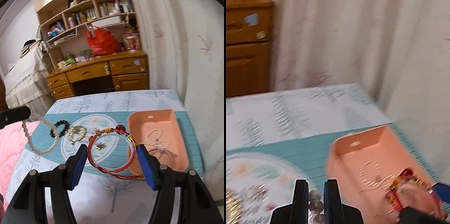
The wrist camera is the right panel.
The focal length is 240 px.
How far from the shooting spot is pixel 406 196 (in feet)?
0.688

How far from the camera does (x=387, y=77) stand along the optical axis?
0.604 metres

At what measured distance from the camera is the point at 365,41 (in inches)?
23.33

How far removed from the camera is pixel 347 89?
23.06 inches

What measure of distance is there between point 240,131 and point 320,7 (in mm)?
432

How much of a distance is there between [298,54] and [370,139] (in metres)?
0.441

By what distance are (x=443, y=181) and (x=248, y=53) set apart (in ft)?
2.876

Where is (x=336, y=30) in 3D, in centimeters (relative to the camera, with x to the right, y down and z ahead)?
(-0.2, -24.1, 68.8)

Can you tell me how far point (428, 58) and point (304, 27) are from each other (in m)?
0.425

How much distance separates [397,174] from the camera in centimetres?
40.9

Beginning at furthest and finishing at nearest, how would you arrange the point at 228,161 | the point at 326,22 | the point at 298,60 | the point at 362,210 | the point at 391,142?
the point at 298,60
the point at 326,22
the point at 391,142
the point at 228,161
the point at 362,210

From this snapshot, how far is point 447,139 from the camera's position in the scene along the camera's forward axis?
0.414m

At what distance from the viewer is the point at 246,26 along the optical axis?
0.884m

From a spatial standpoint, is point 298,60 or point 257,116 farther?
point 298,60

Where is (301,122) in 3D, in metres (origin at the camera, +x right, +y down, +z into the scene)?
(-0.071, 0.020, 0.462)

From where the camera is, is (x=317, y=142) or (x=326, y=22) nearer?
(x=317, y=142)

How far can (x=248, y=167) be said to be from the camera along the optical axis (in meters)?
0.353

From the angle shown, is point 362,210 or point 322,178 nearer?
point 362,210

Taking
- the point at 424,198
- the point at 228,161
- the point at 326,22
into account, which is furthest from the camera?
the point at 326,22

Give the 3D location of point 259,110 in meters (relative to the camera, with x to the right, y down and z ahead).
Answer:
(-0.155, -0.003, 0.459)

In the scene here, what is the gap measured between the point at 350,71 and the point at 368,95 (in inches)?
4.12

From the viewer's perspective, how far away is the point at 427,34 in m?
0.389

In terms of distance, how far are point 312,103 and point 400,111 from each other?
0.188 m
